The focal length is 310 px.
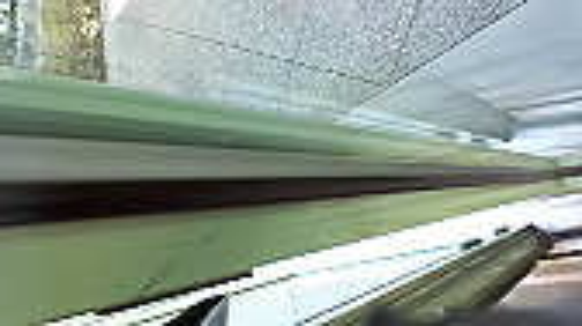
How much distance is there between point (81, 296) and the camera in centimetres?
12.2

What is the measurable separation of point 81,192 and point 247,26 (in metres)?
1.502

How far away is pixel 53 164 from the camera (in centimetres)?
12.9

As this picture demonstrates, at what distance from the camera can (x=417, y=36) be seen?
1.041 metres

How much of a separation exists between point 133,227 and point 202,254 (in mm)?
34

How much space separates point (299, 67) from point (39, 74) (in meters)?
1.255

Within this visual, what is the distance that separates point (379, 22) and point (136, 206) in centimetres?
115.5

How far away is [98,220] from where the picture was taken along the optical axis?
129 millimetres

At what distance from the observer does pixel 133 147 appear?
15.9 cm

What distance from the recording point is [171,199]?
150 mm

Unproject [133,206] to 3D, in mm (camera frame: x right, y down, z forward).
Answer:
(-69, 19, 138)

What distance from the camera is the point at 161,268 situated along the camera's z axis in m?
0.140

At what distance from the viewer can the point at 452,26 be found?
3.196 ft

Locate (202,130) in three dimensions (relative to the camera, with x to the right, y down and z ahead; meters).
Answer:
(-0.050, -0.019, 0.180)

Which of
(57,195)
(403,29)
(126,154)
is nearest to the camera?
(57,195)

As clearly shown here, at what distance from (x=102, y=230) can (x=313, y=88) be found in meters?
1.262

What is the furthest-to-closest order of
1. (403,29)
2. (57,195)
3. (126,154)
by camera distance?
(403,29) > (126,154) > (57,195)

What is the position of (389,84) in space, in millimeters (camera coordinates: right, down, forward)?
(336, -263, 1057)

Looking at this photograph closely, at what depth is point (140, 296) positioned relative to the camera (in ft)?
0.441

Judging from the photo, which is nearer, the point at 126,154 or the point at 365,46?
the point at 126,154

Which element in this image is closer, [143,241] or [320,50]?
[143,241]

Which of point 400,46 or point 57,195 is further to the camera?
point 400,46

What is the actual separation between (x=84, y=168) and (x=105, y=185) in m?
0.012
